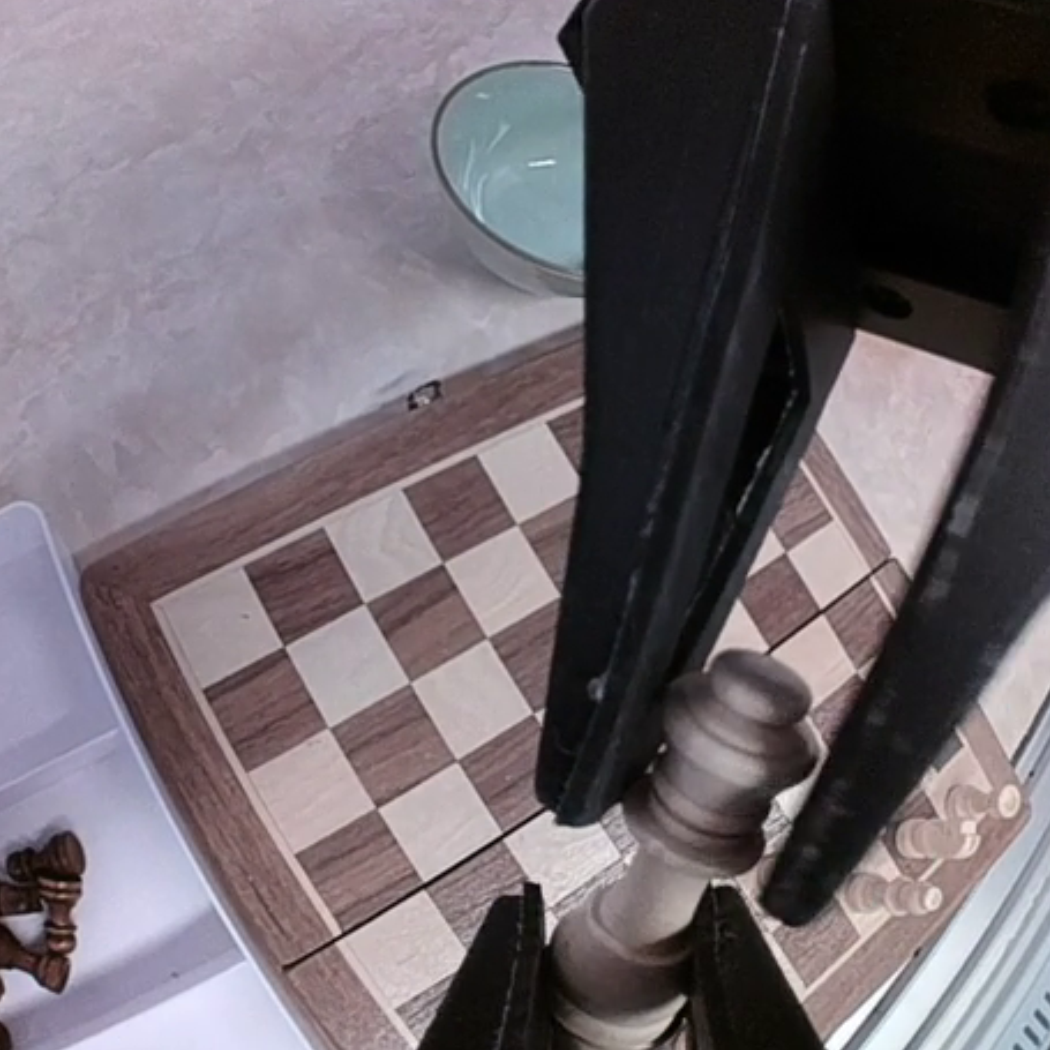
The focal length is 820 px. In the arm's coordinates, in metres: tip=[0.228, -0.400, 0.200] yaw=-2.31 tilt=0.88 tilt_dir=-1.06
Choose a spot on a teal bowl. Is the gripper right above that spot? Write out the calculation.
Teal bowl: pixel (511, 125)
Spot straight below the gripper: (612, 924)
Error right in the image ≈ 0.013 m (as if seen from straight overhead; perspective puts the point's pixel left of the landing spot)
Error up in the image ≈ 0.288 m
Image right, in the arm's axes = (cos(yaw), sin(yaw)) = (cos(-2.31), sin(-2.31)) = (-0.674, -0.739)
Image up, in the arm's axes = (-sin(yaw), cos(yaw)) = (0.739, -0.674)
Move = error right × image right + error up × image up = 0.013 × (-0.674, -0.739) + 0.288 × (0.739, -0.674) = (0.204, -0.204) m
Target = tip + move = (0.228, -0.400) + (0.204, -0.204) = (0.432, -0.604) m
Length of the move = √(0.204² + (-0.204)²) = 0.288 m
Lined up (within 0.02 m)? 0.288 ≥ 0.02, so no
